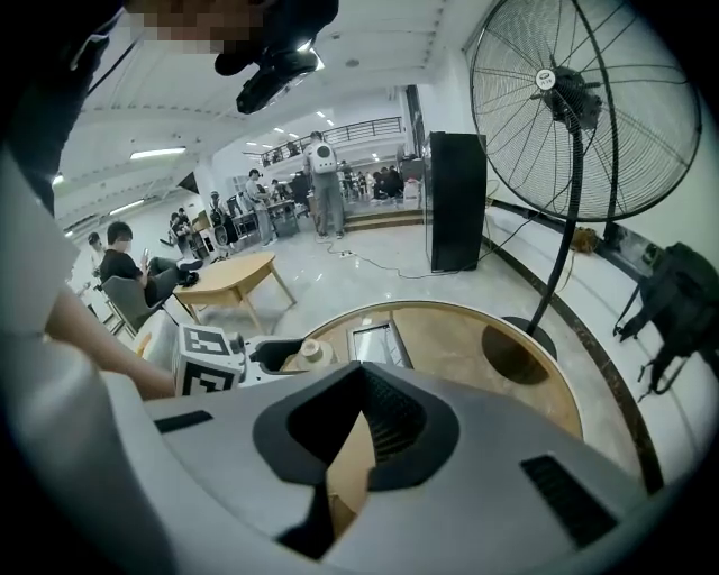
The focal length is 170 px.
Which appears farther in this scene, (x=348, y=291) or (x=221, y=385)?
(x=348, y=291)

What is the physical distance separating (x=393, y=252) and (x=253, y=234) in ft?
13.715

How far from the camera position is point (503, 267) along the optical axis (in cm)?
136.6

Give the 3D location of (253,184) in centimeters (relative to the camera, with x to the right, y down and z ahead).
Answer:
(-221.2, -195.5, 280.5)

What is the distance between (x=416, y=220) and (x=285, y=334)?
9.260 ft

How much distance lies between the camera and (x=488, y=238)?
174.5 cm

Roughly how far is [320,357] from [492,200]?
257.0cm

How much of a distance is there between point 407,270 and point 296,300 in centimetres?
105.7

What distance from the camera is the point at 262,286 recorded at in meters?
1.796

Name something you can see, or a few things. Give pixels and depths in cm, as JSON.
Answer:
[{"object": "container", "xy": [311, 353], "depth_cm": 25.5}]

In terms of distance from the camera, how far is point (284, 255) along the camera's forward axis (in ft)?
8.617

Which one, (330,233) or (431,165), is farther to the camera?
(330,233)

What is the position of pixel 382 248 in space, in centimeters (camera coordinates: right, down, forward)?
(24.5, -42.8, 216.0)

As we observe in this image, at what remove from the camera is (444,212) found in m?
1.181

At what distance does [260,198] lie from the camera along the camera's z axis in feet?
9.943

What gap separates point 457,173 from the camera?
3.305 feet

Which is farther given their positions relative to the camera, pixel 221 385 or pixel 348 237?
pixel 348 237

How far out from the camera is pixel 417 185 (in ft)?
10.107
